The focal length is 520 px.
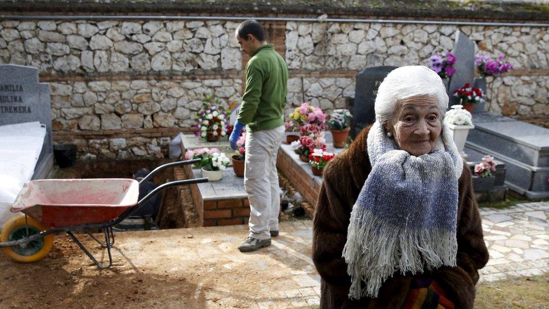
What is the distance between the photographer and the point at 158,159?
987cm

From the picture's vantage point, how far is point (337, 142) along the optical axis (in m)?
8.03

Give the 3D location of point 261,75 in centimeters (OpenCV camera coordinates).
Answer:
(-12, -73, 481)

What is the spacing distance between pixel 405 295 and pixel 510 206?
17.6 feet

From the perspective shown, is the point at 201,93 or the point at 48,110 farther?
the point at 201,93

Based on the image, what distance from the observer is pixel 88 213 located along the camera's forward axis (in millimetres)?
4445

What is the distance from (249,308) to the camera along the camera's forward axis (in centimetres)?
414

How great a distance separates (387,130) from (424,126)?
0.58 feet

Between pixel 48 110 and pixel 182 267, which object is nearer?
pixel 182 267

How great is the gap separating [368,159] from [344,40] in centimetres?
836

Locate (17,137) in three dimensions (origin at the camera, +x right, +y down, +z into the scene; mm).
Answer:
(-3452, -226, 7012)

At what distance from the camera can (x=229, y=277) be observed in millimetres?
4637

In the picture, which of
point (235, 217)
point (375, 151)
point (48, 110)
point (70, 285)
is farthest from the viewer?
point (48, 110)

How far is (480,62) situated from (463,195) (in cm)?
846

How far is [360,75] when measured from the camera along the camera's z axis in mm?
8867

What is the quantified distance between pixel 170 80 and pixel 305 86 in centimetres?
262

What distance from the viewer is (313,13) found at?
9.98 m

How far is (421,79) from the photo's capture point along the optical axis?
87.3 inches

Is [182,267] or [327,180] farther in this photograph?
[182,267]

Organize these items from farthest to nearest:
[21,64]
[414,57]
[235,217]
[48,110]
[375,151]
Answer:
[414,57] > [21,64] > [48,110] > [235,217] > [375,151]

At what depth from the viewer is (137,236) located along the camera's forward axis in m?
5.54

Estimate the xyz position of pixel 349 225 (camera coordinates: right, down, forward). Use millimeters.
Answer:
(317, 301, 2203)

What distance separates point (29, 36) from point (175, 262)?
6046mm
